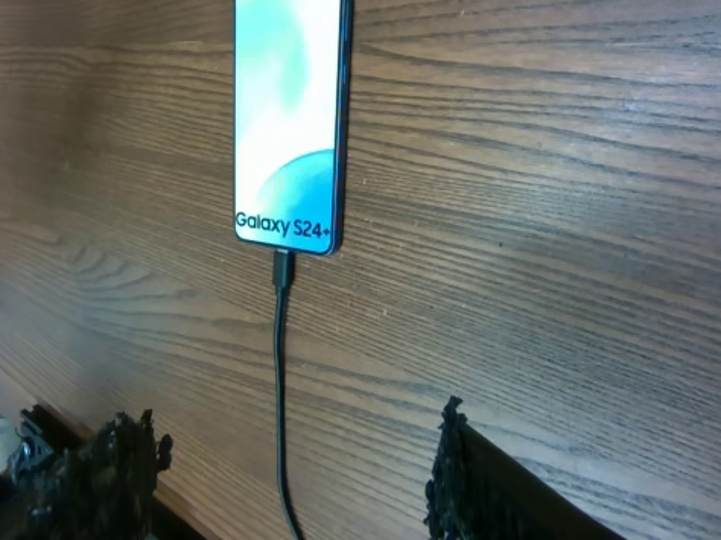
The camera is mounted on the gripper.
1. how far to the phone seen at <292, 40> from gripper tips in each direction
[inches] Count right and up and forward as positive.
(-0.2, +2.8, +8.5)
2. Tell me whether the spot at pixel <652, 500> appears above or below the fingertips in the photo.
below
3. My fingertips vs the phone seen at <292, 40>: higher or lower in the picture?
lower
